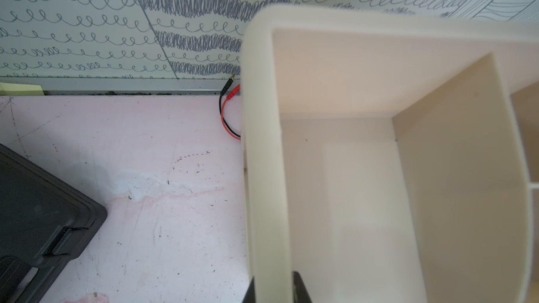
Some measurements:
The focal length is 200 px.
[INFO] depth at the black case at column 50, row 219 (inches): 8.9
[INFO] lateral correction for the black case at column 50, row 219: left
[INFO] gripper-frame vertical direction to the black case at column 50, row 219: down
